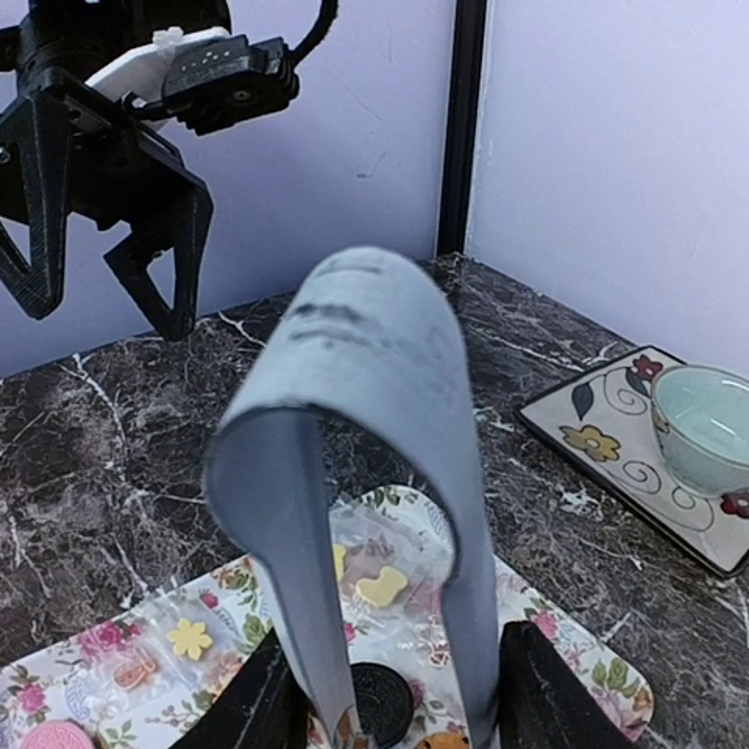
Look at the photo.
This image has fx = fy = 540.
Which direction and how far sideways to align the fingertips with the floral tray at x=36, y=690? In cm, please. Answer: 19.2 cm to the left
Report the depth value at the floral tray at x=36, y=690. In cm, please. Answer: 20.1 cm
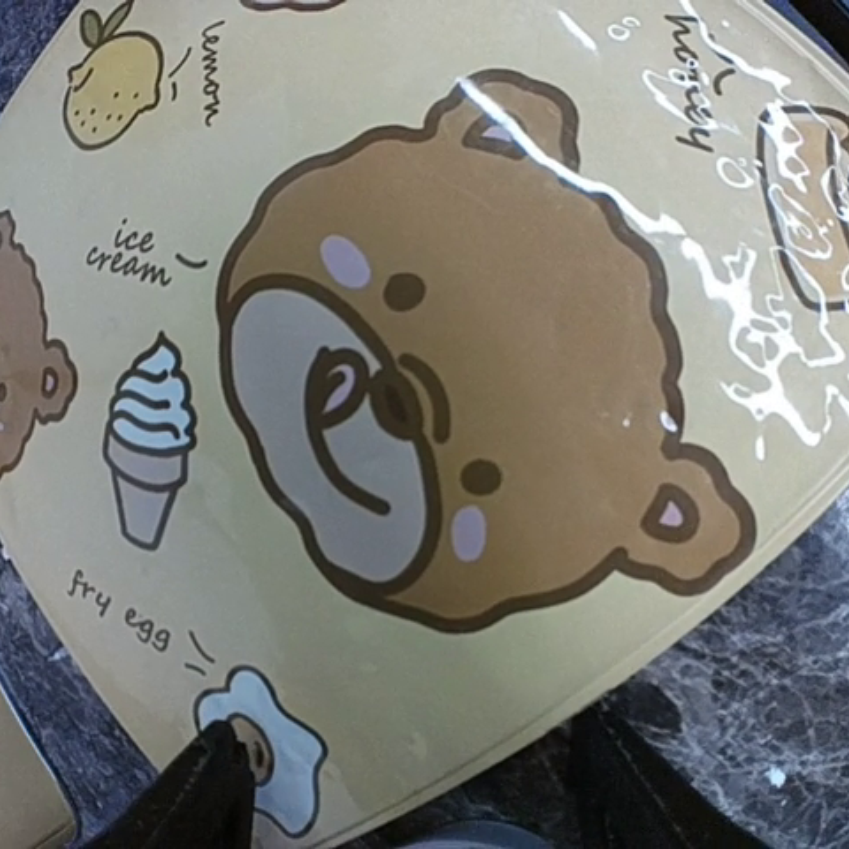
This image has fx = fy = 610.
Which direction and how far sideways to align the fingertips with the lid at x=393, y=358? In cm, please. Answer: 0.4 cm to the left
Report the depth value at the lid at x=393, y=358. In cm, please. Answer: 8.9 cm
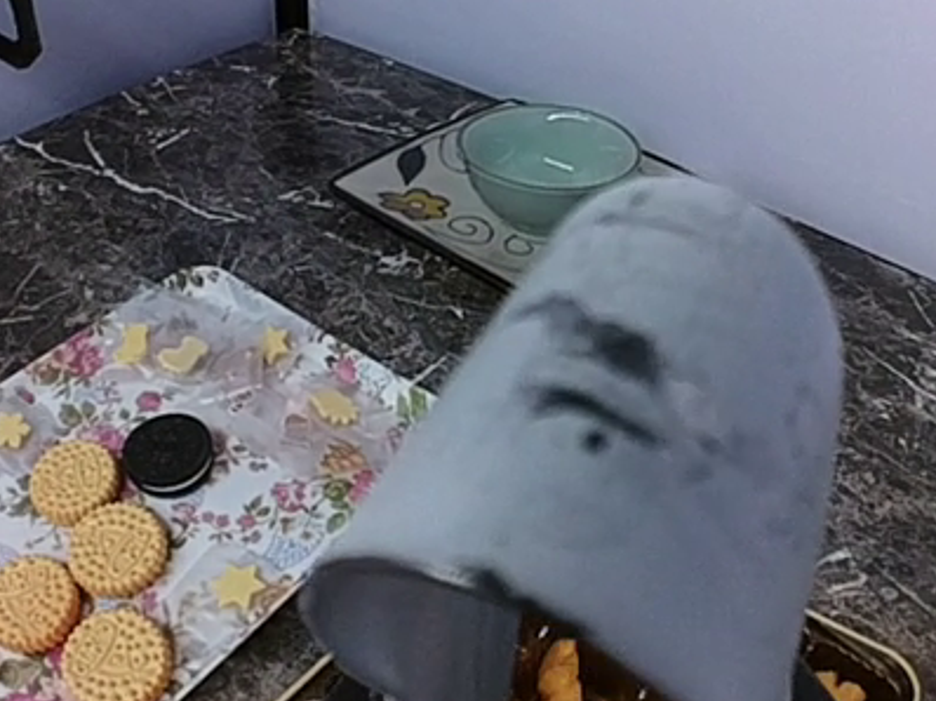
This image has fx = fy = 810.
Which direction and how far sideways to align the fingertips with the round cookie at x=118, y=652? In cm, please. Answer: 18.2 cm to the left
Report the depth value at the round cookie at x=118, y=652. In cm, please. Answer: 25.7 cm
